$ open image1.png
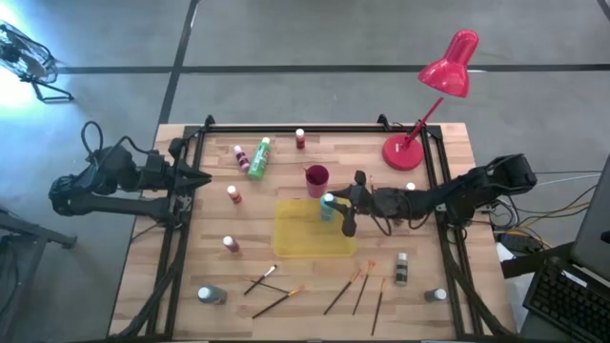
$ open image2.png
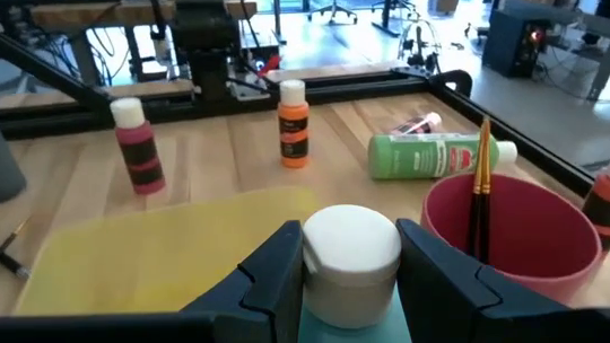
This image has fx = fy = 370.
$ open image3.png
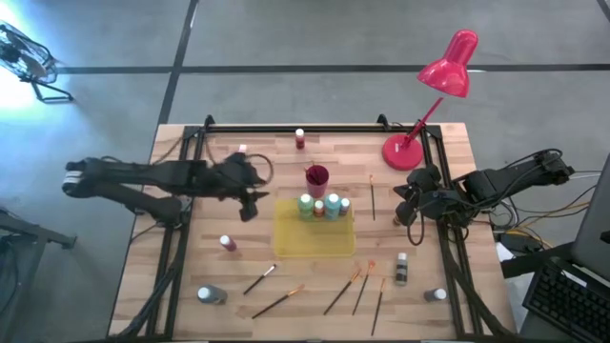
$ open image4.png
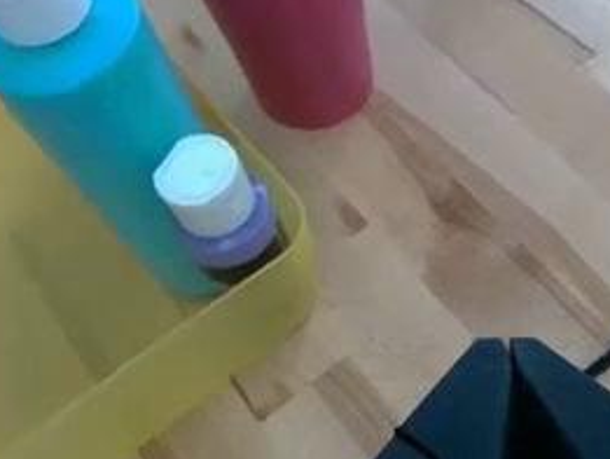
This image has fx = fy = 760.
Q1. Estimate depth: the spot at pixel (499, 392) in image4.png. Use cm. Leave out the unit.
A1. 8.3

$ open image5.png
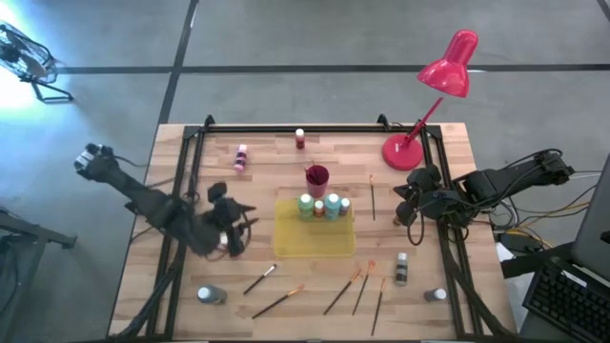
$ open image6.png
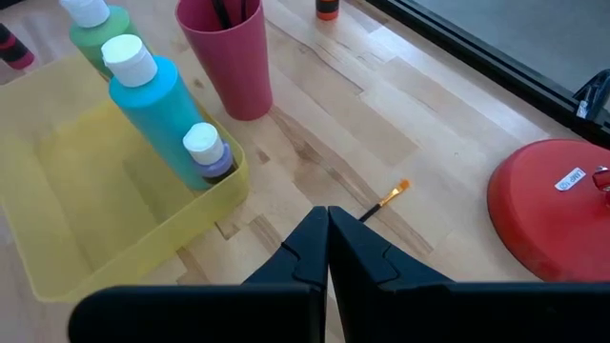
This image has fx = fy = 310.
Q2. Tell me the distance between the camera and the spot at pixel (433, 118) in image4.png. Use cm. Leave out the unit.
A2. 36.2

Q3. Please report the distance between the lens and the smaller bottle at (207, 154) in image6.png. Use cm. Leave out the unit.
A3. 23.2

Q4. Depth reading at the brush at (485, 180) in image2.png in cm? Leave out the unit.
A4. 19.2

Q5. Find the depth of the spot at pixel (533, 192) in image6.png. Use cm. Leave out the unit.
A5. 27.6

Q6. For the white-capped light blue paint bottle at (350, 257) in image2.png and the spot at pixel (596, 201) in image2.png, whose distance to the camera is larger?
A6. spot at pixel (596, 201) in image2.png

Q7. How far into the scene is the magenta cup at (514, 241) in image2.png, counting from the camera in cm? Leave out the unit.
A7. 19.3

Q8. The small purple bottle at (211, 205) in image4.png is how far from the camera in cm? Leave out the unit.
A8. 23.9

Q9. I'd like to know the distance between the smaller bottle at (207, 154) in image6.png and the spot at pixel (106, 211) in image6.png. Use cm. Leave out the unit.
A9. 17.0

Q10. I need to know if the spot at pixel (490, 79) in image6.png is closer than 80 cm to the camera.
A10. Yes

